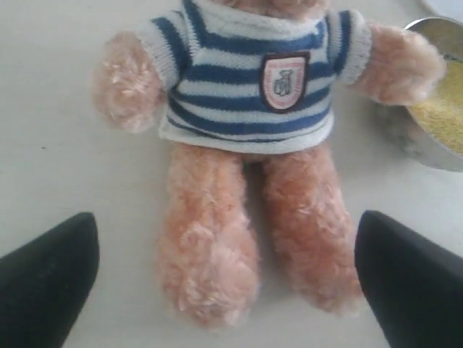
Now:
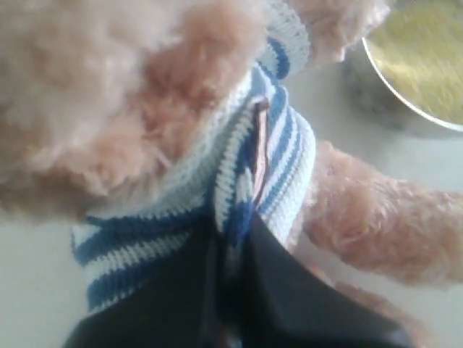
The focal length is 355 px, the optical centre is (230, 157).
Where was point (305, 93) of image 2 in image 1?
[344, 106]
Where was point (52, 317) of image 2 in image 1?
[100, 168]
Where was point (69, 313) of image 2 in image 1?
[112, 172]
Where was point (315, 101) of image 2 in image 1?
[349, 115]
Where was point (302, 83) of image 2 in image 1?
[345, 98]
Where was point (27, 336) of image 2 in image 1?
[77, 173]
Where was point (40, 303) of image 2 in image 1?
[96, 156]
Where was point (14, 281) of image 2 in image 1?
[85, 134]
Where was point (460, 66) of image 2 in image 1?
out of view
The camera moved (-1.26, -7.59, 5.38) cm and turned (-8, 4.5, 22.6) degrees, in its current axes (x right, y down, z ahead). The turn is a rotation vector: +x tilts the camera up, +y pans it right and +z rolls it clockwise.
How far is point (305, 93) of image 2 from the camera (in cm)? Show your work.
In image 1: (344, 106)
Lens distortion: small
With the camera's turn undone = (344, 106) rotated by (8, -4.5, -22.6) degrees = (280, 21)
Disparity in y = 21 − 93 = -72 px
Pixels from centre = 21 − 157 = -136 px
Depth = (focal length × move down − pixels from centre × move ahead) ÷ disparity = (355 × (-7.59) − (-136) × 5.38) ÷ (-72) = (-2694.45 − (-731.68)) ÷ (-72) = -1962.77 ÷ (-72) = 27.3 cm
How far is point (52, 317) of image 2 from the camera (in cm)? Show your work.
In image 1: (100, 168)
Lens distortion: small
With the camera's turn undone = (100, 168) rotated by (8, -4.5, -22.6) degrees = (74, 175)
Disparity in y = 175 − 317 = -142 px
Pixels from centre = 175 − 157 = 18 px
Depth = (focal length × move down − pixels from centre × move ahead) ÷ disparity = (355 × (-7.59) − 18 × 5.38) ÷ (-142) = (-2694.45 − 96.84) ÷ (-142) = -2791.29 ÷ (-142) = 19.7 cm
